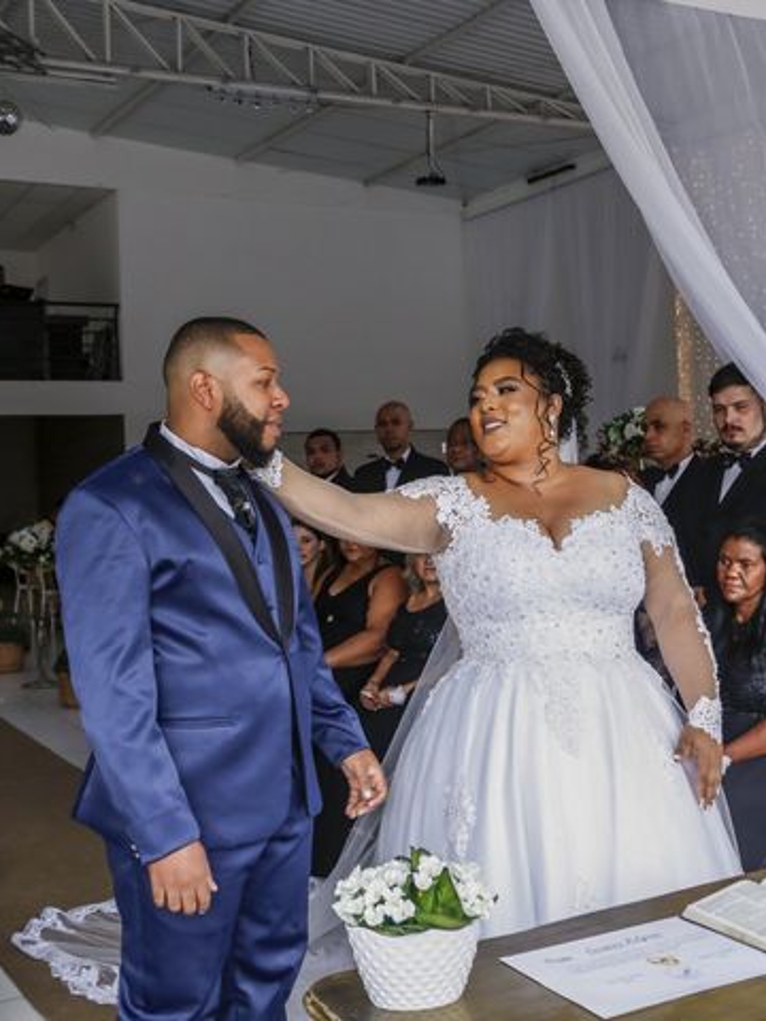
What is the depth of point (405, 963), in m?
1.807
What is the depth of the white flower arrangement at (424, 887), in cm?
187.4
